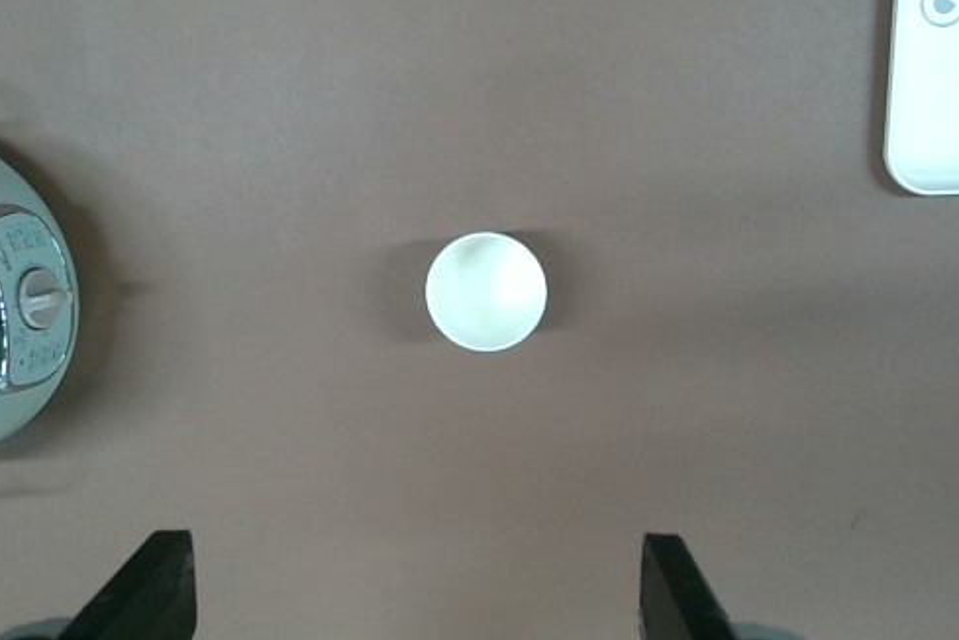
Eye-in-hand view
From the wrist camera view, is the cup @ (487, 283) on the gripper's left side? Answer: No.
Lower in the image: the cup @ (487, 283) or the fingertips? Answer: The fingertips.
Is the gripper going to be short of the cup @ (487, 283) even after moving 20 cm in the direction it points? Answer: Yes.
